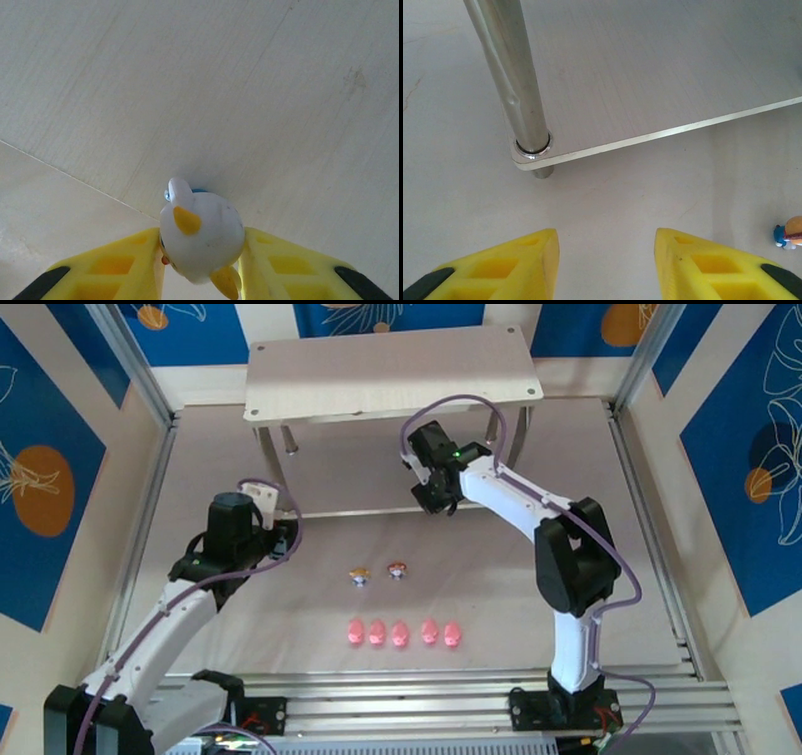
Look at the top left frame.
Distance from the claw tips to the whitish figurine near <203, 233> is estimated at 0.8 in.
